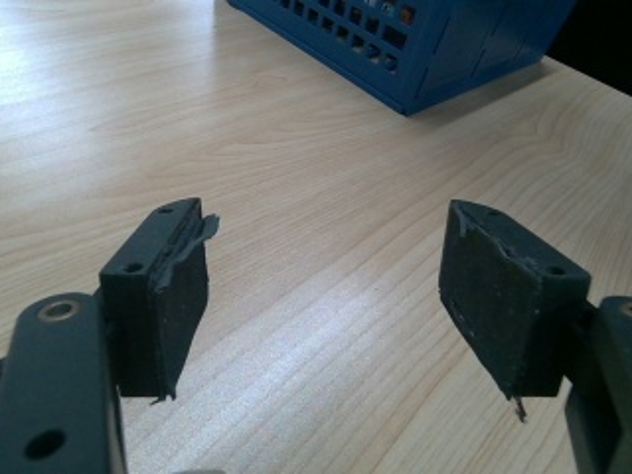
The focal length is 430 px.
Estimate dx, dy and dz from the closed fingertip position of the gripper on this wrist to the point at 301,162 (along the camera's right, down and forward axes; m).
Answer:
(-0.010, -0.042, 0.161)

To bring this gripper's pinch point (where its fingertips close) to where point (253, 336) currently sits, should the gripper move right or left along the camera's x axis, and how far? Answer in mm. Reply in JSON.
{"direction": "left", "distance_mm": 27}

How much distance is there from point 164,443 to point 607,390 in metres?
0.14

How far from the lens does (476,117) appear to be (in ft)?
1.17

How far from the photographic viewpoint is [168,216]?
9.4cm

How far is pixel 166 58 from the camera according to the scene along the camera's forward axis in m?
0.32

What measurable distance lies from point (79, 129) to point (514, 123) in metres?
0.33

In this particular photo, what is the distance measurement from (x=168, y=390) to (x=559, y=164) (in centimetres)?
33.8

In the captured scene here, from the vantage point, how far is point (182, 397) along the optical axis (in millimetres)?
159

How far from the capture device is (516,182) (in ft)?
0.99

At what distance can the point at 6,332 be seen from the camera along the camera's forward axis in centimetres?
16.1

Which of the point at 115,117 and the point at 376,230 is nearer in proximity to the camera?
the point at 376,230

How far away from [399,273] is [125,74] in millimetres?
236

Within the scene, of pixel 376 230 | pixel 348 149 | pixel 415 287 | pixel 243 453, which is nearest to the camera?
pixel 243 453

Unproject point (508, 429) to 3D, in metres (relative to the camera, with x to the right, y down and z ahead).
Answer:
(0.079, 0.079, 0.178)

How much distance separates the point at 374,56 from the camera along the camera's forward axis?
1.126ft

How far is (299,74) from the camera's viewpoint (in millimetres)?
347

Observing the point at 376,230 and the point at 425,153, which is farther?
the point at 425,153

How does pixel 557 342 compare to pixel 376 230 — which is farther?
pixel 376 230

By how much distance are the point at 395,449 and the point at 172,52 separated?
0.32m

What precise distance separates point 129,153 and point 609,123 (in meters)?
0.41

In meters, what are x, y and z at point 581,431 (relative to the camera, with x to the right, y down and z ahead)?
(0.043, 0.032, 0.071)

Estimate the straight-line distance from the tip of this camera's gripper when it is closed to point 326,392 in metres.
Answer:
0.09

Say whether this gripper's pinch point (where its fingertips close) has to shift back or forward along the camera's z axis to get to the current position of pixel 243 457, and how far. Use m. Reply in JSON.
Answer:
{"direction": "forward", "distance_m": 0.042}

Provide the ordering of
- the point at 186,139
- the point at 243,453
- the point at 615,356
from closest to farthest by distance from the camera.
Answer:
the point at 615,356 → the point at 243,453 → the point at 186,139

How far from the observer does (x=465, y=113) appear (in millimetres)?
356

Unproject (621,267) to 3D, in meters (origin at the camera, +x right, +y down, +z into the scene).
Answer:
(0.182, 0.018, 0.262)
